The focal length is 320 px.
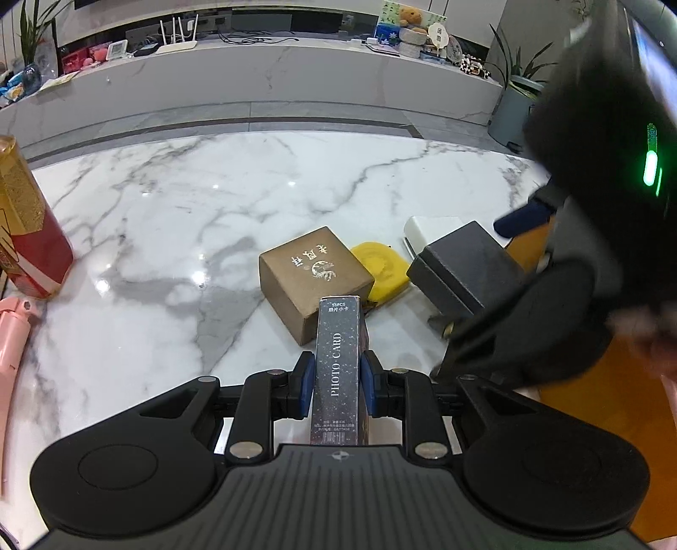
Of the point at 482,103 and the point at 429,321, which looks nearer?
the point at 429,321

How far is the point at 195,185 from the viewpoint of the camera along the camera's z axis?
31.7 cm

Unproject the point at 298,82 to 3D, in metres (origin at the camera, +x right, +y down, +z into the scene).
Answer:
(-0.200, -0.992, 1.318)

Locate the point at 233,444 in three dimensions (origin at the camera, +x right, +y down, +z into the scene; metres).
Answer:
(-0.024, 0.037, 0.063)

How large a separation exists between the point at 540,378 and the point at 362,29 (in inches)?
76.54

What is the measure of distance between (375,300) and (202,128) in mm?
1300

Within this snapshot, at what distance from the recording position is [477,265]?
0.214 m

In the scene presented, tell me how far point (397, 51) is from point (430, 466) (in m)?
1.831

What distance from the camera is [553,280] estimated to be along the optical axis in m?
0.100

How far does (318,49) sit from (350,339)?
5.028 ft

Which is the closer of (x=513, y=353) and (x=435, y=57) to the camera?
(x=513, y=353)

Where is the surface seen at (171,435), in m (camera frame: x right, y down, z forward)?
(-0.040, 0.035, 0.061)

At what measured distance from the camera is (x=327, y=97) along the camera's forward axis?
141.4 cm

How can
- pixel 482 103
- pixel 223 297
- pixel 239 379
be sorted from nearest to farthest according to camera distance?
1. pixel 239 379
2. pixel 223 297
3. pixel 482 103

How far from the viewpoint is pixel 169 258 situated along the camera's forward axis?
25.5 centimetres

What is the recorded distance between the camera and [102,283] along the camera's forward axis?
0.227m

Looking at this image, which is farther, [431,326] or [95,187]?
[95,187]

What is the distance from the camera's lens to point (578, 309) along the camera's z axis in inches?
3.04

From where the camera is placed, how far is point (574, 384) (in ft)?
0.623

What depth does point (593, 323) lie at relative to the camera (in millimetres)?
72

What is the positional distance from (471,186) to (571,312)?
37.1 cm

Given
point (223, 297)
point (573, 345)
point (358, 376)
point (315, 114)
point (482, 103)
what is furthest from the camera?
point (482, 103)

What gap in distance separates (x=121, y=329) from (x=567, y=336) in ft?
0.910
